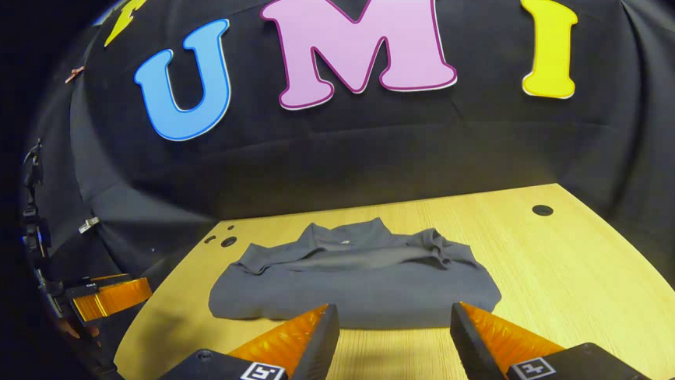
Prompt: How far back from the lens is the spot at column 311, row 100? [inches]
Response: 19.3 inches.

Prompt: Of the spot at column 234, row 64 and the spot at column 402, row 205, which is a longer way from the camera?
Response: The spot at column 402, row 205.

Prompt: Figure out whether the spot at column 275, row 274 or the spot at column 391, row 340 is nearer the camera.
Response: The spot at column 391, row 340.

Prompt: In this picture, how far from the camera is the spot at column 384, row 141? [inches]
Response: 21.3 inches.

Prompt: what depth is the spot at column 536, row 198 at
[inches]
Response: 19.3 inches.

Prompt: What's the length of the vector from the spot at column 402, row 205 to the spot at column 391, row 340? [inches]
Response: 16.4 inches.

